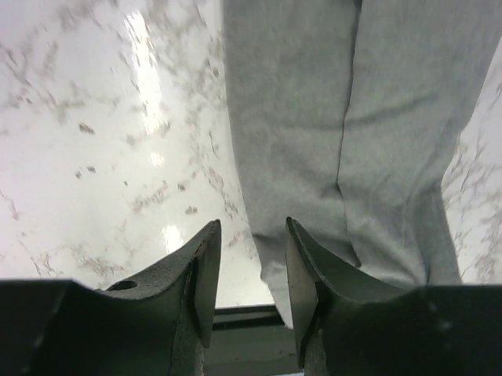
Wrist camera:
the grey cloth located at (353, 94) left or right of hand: right
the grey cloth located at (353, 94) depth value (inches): 9.0
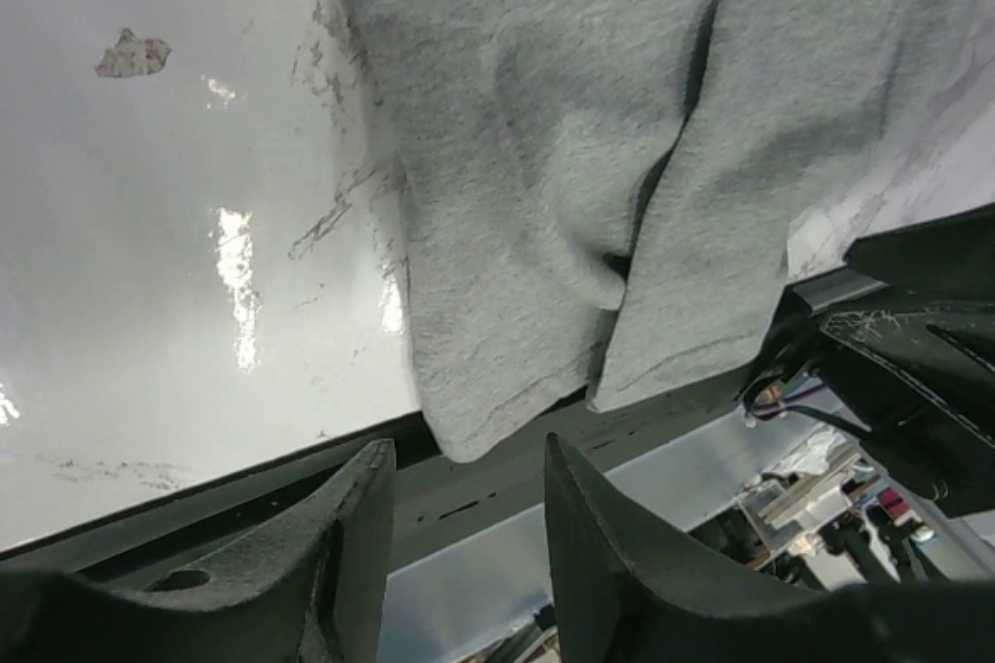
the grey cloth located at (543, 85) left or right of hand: right
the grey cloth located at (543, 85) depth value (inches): 5.6
